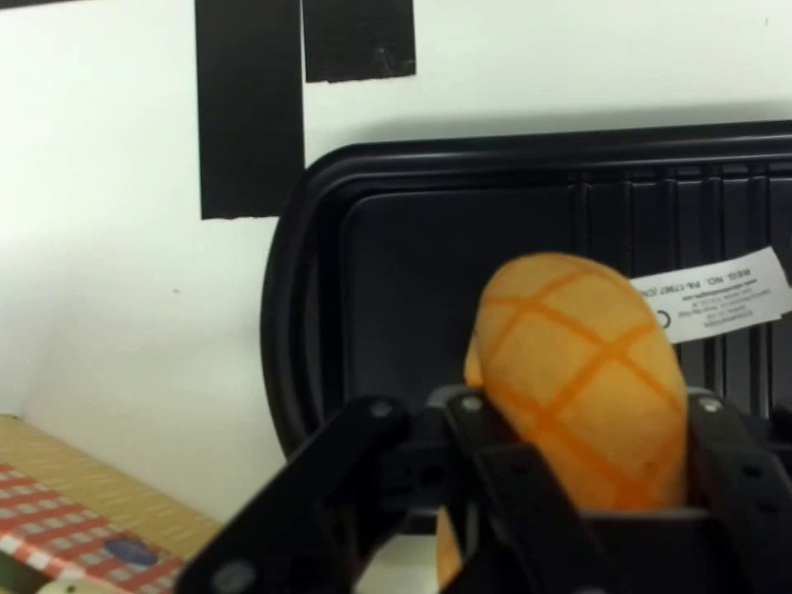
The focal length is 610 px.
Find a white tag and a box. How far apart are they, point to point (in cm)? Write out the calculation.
White tag: at (709, 299), depth ~ 24.5 cm
Box: at (34, 497), depth ~ 21.4 cm
Gap in the image plane ~ 26.2 cm
Depth gap = 24.5 - 21.4 = 3.1 cm
Straight-line distance = sqrt(gap in the image plane**2 + depth gap**2) = sqrt(26.2**2 + 3.1**2) = 26.4 cm
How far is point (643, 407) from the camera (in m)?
0.122
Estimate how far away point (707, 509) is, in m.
0.102
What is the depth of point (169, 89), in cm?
28.1
